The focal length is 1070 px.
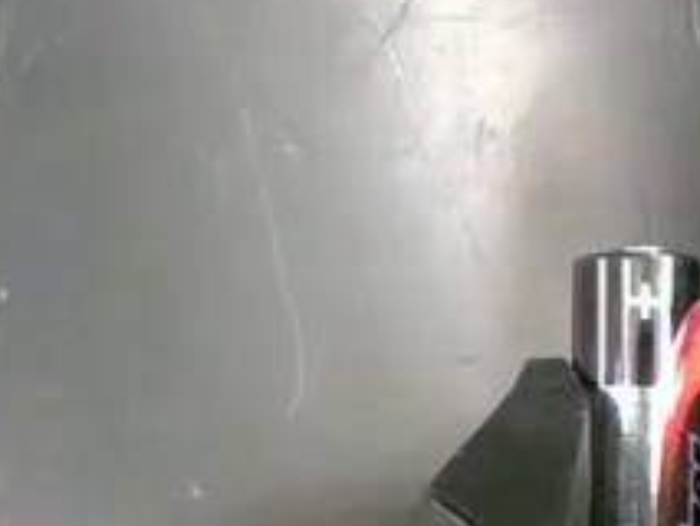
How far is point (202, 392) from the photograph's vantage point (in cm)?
22.0

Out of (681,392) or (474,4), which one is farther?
(474,4)

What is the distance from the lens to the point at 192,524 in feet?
0.73

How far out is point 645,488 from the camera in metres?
0.09

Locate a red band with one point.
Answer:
(695, 356)

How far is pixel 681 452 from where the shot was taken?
0.09 m

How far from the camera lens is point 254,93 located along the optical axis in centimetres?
20.7

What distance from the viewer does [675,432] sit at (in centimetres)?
9.4

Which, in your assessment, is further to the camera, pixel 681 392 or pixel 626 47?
pixel 626 47

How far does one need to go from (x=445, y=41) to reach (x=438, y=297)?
4.7cm

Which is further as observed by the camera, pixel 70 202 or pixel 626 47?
pixel 70 202

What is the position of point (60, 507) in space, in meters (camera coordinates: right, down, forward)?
(-0.058, 0.051, 0.236)

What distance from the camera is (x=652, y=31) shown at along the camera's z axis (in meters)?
0.18

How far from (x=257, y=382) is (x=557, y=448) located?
13.6 centimetres

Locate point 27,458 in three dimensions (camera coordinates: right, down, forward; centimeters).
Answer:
(-6.5, 4.1, 23.8)

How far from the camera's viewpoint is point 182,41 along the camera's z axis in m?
0.21

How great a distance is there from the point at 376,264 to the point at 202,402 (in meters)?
0.05

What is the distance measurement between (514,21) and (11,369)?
0.418 ft
